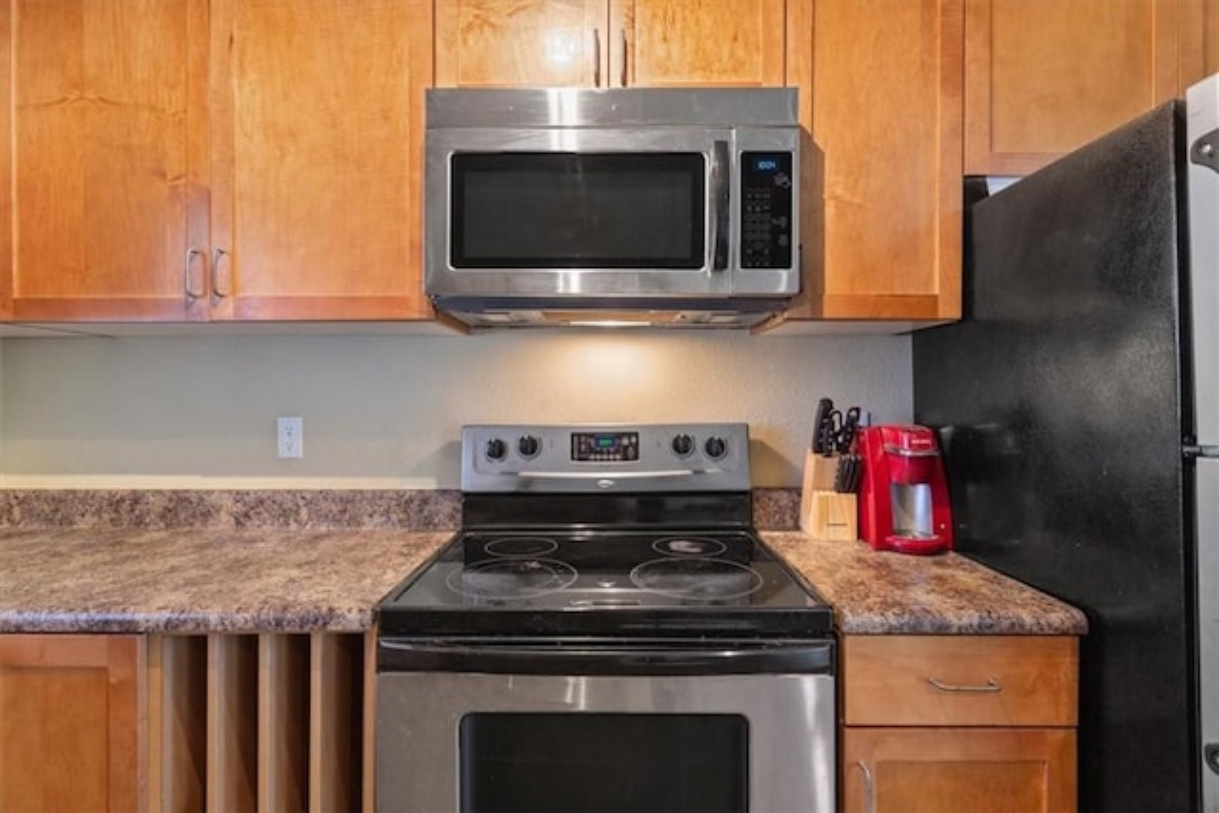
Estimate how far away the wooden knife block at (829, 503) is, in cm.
165.5
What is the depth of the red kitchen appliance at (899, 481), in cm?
156.5
